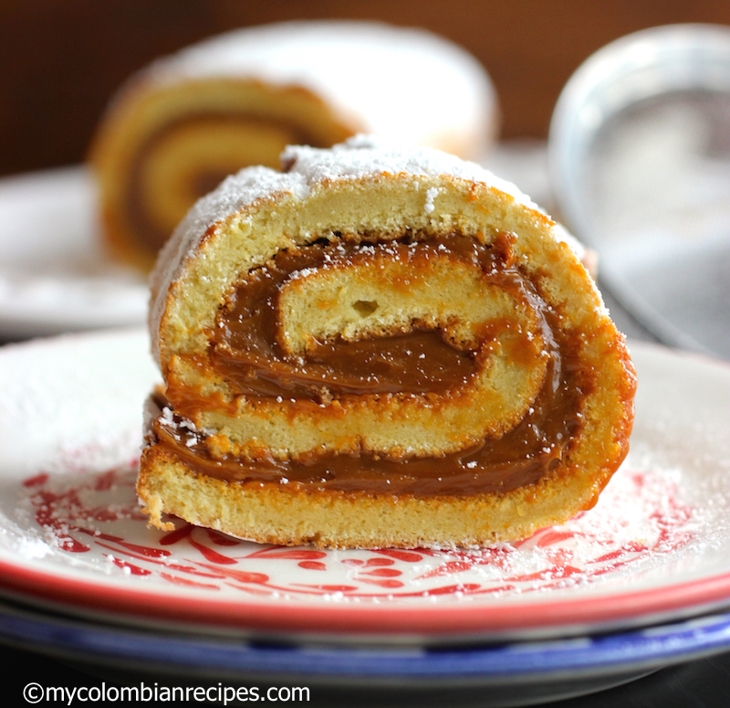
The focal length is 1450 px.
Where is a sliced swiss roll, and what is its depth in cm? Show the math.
Pixel: (379, 358)
Opposite edges: (152, 343), (634, 376)
Size in the image = √((634 - 152)² + (376 - 343)²) = 483 px
Real size ≈ 9.0 cm
Distance from the camera = focal length × real size / size in the image = 1450 × 9.0 / 483 = 27.0 cm
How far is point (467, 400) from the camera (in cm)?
27.2
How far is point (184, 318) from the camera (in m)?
0.27
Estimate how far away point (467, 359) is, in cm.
27.2
